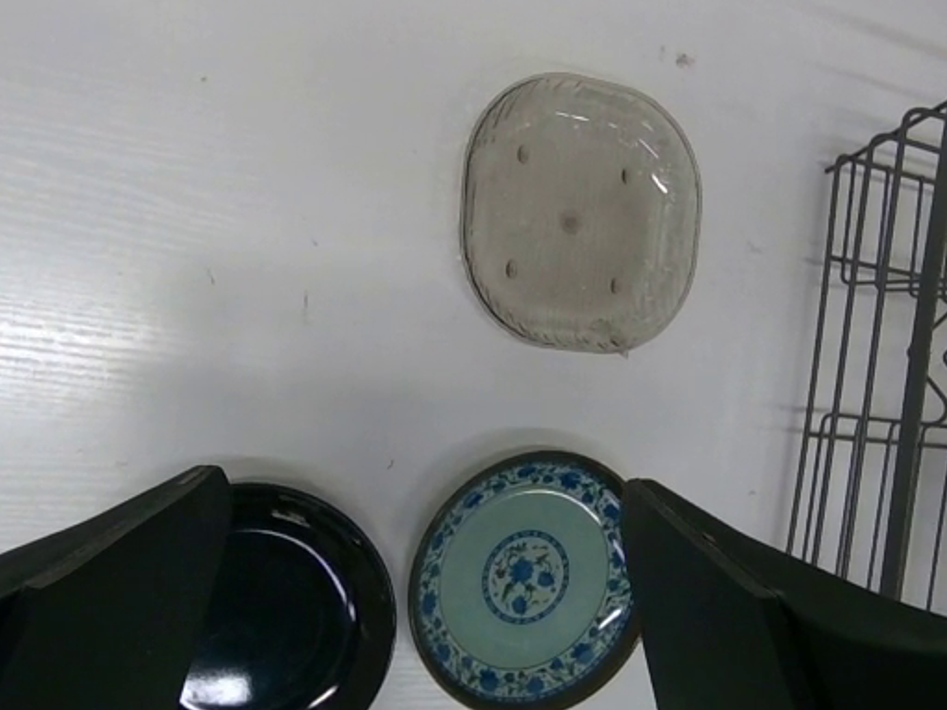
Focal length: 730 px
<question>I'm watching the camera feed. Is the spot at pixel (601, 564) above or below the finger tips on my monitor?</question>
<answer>below</answer>
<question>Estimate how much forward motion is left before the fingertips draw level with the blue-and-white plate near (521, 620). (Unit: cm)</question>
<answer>8.6 cm</answer>
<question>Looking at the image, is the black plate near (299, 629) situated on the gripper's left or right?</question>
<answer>left</answer>
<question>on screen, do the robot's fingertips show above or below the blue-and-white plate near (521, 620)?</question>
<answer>above</answer>
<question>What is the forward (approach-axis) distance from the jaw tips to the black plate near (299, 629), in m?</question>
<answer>0.062 m</answer>
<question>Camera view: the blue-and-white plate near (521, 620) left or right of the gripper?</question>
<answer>right</answer>
